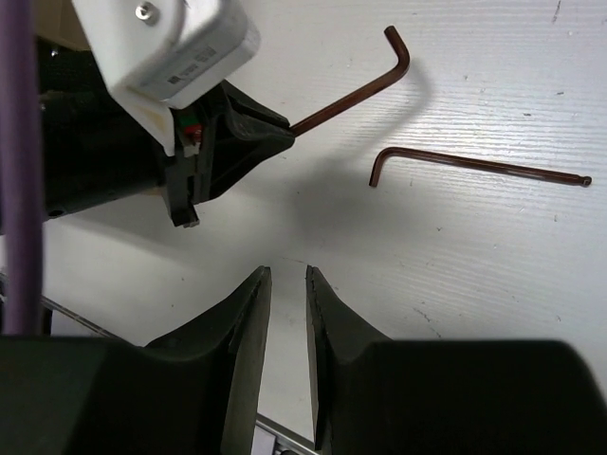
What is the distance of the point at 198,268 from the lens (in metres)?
0.398

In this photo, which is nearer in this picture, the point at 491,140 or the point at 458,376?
the point at 458,376

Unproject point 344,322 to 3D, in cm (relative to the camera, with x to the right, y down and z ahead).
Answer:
(1.0, 2.2, 9.0)

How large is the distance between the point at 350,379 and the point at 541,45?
30.1 cm

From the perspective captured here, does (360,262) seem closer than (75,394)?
No

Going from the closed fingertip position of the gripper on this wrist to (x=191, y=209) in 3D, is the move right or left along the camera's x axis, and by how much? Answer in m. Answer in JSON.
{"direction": "left", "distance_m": 0.061}

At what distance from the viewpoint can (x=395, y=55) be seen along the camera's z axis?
29.8 centimetres

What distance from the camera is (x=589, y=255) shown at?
23.7 cm

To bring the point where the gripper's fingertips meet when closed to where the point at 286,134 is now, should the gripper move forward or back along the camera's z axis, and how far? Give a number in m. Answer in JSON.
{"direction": "forward", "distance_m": 0.108}

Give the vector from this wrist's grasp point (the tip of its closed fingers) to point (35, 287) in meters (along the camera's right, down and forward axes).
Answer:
(-0.061, -0.003, -0.057)

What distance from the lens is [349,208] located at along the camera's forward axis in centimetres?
31.6

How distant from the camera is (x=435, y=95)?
0.927 feet

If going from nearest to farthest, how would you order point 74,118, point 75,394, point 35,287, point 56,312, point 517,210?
point 75,394 < point 35,287 < point 74,118 < point 517,210 < point 56,312

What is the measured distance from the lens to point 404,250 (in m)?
0.294

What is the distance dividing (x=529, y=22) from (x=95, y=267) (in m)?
0.526

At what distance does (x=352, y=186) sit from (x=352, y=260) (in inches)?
2.46

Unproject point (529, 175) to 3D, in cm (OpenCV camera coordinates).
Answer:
(15.5, -3.9, 25.2)

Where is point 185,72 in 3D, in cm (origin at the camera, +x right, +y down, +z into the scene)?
(-3.9, -5.3, 12.1)

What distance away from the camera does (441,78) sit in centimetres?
28.1

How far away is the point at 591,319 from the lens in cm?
23.6

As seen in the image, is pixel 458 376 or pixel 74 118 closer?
pixel 458 376

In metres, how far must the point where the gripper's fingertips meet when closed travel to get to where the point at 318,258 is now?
0.181

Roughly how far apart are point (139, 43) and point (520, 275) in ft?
0.858

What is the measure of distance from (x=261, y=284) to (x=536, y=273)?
0.702 feet

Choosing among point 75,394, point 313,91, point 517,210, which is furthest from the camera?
point 313,91

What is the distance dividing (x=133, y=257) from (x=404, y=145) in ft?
1.120

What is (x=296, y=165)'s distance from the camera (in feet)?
1.118
